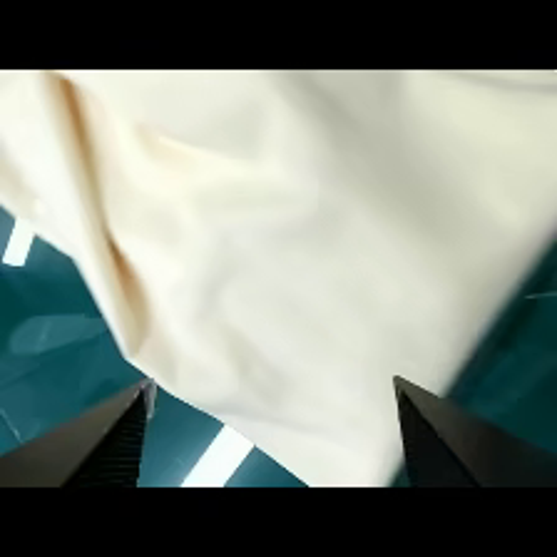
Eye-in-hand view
Q1. What's the 3D distance the spot at pixel x=128, y=461 to the spot at pixel x=508, y=471?
A1. Around 92mm.

Q2. Quick one: depth of the spot at pixel x=423, y=381?
A2. Around 215mm.

Q3. Need to know the nearer one: the spot at pixel x=501, y=458 or the spot at pixel x=128, y=461.
A3. The spot at pixel x=501, y=458.

Q4. Please estimate how far the spot at pixel x=416, y=466 lies from the spot at pixel x=501, y=458.
A4. Around 47mm.

